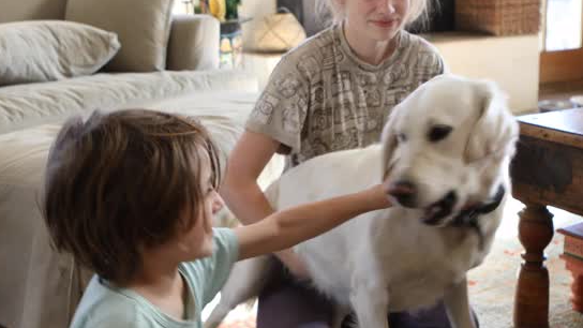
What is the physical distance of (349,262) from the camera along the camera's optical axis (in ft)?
4.45

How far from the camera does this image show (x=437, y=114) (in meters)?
1.10

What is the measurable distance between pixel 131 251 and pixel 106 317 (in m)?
0.09

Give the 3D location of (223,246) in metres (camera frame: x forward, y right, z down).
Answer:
(1.09, -0.10, 0.13)

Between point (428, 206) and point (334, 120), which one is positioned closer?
point (428, 206)

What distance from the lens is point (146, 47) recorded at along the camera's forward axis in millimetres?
2742

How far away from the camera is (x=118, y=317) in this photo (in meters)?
0.86

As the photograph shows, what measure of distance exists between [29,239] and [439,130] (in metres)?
0.99

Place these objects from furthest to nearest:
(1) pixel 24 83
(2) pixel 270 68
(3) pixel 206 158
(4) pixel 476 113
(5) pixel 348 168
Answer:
(2) pixel 270 68 > (1) pixel 24 83 > (5) pixel 348 168 > (4) pixel 476 113 > (3) pixel 206 158

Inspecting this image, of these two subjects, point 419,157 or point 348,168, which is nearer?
point 419,157

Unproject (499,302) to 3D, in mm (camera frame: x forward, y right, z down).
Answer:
(1953, 571, 380)

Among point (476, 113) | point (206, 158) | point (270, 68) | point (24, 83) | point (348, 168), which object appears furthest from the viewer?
point (270, 68)

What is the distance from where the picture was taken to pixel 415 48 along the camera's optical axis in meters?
1.53

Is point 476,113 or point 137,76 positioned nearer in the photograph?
point 476,113

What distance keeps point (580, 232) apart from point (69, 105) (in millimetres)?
1507

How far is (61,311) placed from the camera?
5.02 feet

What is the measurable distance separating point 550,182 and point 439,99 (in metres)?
0.53

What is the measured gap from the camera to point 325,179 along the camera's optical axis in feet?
4.57

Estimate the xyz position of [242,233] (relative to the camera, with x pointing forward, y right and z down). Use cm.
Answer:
(112, -8, 11)

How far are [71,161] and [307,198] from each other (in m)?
0.63

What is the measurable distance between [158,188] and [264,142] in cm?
59

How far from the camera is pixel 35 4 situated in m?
2.85

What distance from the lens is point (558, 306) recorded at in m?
1.90
